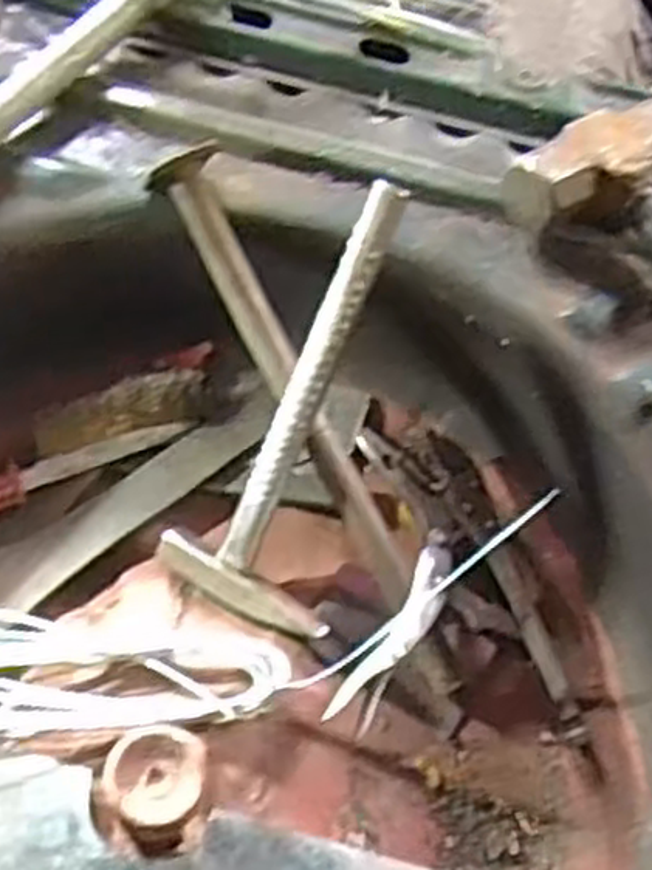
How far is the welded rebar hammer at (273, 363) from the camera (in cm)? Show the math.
Edge pixels: (181, 178), (397, 608)
True size across the view: about 28.9 cm
Size in the image = sqrt((397 - 181)^2 + (608 - 178)^2) = 481 px
Focal length: about 1100 px
Distance from the camera = focal length * true size / size in the image = 1100 * 28.9 / 481 = 66.1 cm
